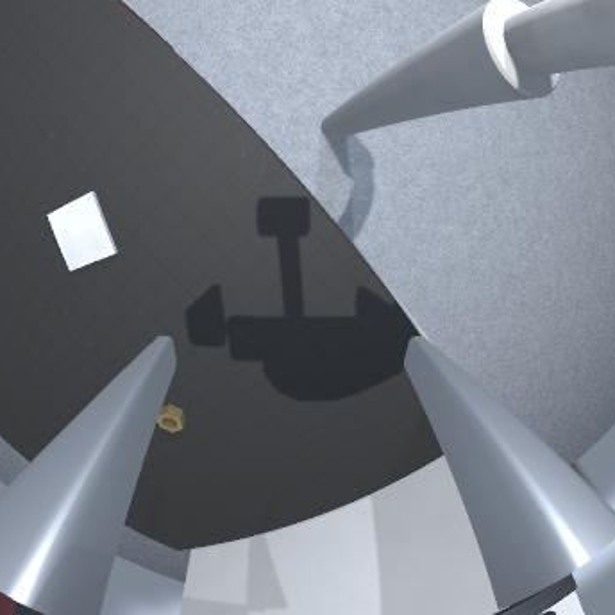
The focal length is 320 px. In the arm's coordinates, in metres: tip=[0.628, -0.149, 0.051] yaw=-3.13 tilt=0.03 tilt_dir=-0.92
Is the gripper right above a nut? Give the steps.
Nut: pixel (170, 424)
Going straight down, the gripper lands at: (286, 263)
Error right in the image ≈ -0.114 m
Error up in the image ≈ -0.174 m
Image right, in the arm's axes = (cos(yaw), sin(yaw)) = (cos(-3.13), sin(-3.13)) = (-1.000, -0.012)
Image up, in the arm's axes = (-sin(yaw), cos(yaw)) = (0.012, -1.000)
Move = error right × image right + error up × image up = -0.114 × (-1.000, -0.012) + (-0.174) × (0.012, -1.000) = (0.112, 0.175) m
Target = tip + move = (0.628, -0.149) + (0.112, 0.175) = (0.740, 0.026) m
Distance to move = √(0.112² + 0.175²) = 0.208 m
Lined up (within 0.02 m)? 0.208 ≥ 0.02, so no
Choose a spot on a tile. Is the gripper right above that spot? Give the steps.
Tile: pixel (83, 231)
Going straight down, the gripper lands at: (286, 263)
Error right in the image ≈ -0.164 m
Error up in the image ≈ 0.028 m
Image right, in the arm's axes = (cos(yaw), sin(yaw)) = (cos(-3.13), sin(-3.13)) = (-1.000, -0.012)
Image up, in the arm's axes = (-sin(yaw), cos(yaw)) = (0.012, -1.000)
Move = error right × image right + error up × image up = -0.164 × (-1.000, -0.012) + 0.028 × (0.012, -1.000) = (0.164, -0.026) m
Target = tip + move = (0.628, -0.149) + (0.164, -0.026) = (0.792, -0.175) m
Distance to move = √(0.164² + (-0.026)²) = 0.166 m
Lined up (within 0.02 m)? 0.166 ≥ 0.02, so no
